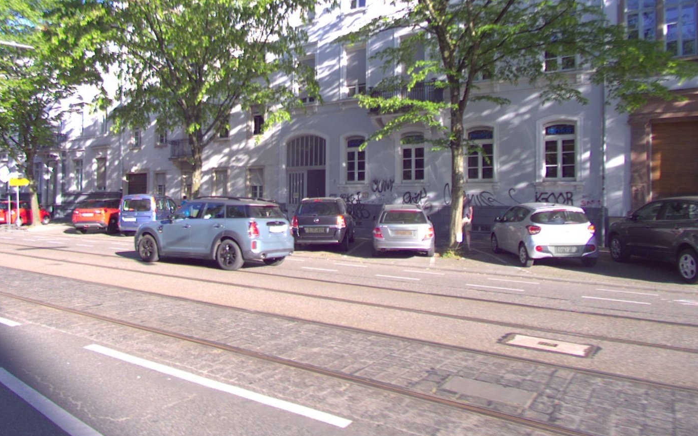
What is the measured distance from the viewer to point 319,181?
2635 centimetres

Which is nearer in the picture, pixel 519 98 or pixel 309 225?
pixel 309 225

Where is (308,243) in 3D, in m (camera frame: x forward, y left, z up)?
(10.77, 0.88, -0.52)

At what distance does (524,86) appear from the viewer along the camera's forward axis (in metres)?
17.9

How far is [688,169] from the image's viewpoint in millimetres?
15936

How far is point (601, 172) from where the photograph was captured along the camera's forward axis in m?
16.8

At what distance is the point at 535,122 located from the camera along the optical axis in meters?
17.7

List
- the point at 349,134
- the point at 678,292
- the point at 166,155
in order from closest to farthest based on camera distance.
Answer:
the point at 678,292
the point at 349,134
the point at 166,155

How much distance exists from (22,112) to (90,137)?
7.91 meters

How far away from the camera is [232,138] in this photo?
25.2m

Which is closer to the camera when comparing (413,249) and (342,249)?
(413,249)

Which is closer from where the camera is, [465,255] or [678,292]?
[678,292]

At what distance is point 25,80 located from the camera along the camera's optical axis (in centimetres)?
2620

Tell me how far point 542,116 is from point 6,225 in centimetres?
2791

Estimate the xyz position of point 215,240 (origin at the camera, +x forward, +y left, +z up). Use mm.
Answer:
(10904, 2966, -482)

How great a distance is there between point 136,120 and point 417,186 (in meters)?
13.2

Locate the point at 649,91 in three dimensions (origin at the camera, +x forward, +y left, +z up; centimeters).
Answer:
(1304, -745, 310)

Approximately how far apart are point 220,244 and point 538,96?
1246 cm

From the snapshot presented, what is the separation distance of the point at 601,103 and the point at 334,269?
10682 mm

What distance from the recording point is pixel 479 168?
18973mm

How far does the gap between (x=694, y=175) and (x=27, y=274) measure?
59.2 ft

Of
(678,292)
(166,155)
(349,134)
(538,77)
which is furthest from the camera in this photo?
(166,155)

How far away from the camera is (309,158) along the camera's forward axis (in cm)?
2546
